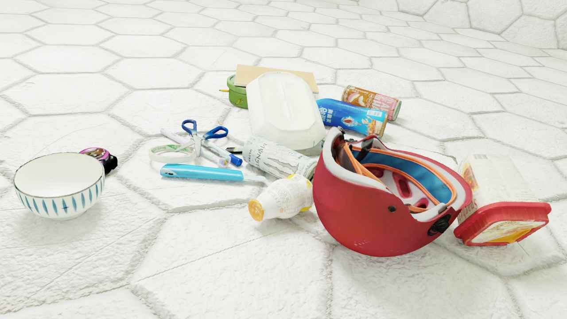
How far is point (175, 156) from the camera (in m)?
0.746
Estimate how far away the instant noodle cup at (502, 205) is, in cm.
64.4
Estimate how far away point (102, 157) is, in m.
0.675
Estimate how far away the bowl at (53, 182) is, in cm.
59.7
